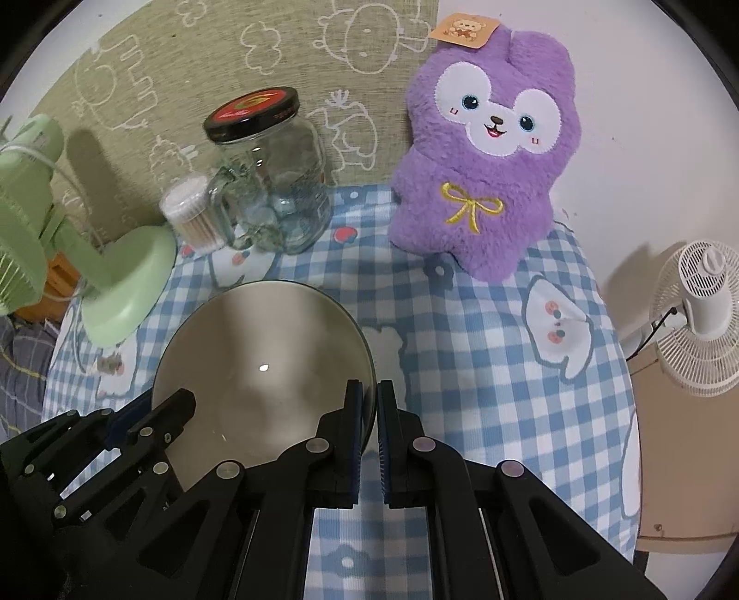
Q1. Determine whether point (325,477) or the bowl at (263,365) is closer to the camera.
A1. point (325,477)

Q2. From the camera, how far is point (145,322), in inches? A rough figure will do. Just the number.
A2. 9

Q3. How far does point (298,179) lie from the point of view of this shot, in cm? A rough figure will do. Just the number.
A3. 19

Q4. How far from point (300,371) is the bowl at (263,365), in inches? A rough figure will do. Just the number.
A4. 1

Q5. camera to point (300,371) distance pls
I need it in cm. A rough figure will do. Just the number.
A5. 17

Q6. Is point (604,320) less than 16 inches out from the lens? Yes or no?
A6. Yes.

